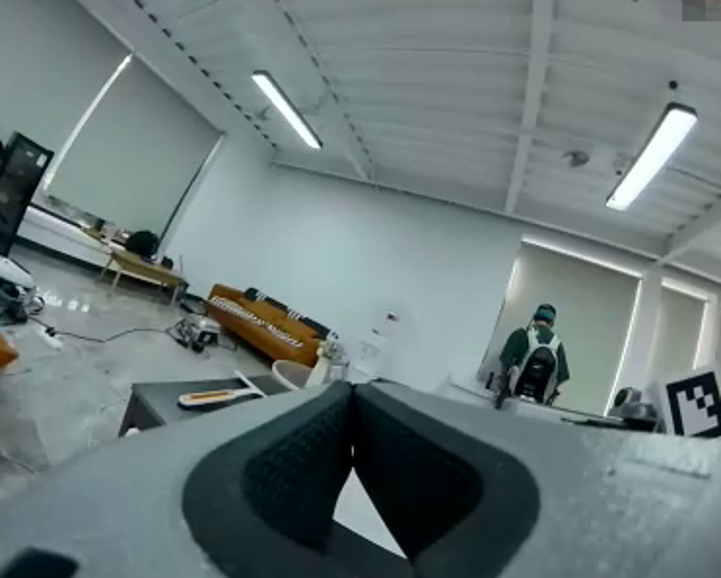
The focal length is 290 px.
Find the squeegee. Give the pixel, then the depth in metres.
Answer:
(214, 396), 0.596 metres

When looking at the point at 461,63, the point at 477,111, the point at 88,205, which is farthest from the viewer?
the point at 88,205

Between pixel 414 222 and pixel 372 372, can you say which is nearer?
pixel 372 372

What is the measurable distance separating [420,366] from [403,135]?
2.60 metres

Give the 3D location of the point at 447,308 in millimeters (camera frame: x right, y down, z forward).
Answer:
(1024, 242, 3407)

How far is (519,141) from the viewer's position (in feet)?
6.58

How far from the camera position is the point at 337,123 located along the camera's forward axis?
290.2cm

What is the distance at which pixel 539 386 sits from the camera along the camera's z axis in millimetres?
2182

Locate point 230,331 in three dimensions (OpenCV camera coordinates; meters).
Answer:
(-1.714, 0.602, 3.724)

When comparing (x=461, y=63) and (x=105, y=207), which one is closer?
(x=461, y=63)

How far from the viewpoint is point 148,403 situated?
47.4 cm

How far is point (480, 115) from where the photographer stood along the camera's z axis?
6.929 feet

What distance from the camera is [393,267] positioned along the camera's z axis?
3707 millimetres

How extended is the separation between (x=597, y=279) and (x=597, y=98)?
7.566 feet

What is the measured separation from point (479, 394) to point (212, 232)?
4.37 meters

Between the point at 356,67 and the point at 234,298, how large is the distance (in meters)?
3.34

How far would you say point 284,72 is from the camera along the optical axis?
8.037 ft

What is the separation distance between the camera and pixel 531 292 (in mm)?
3210
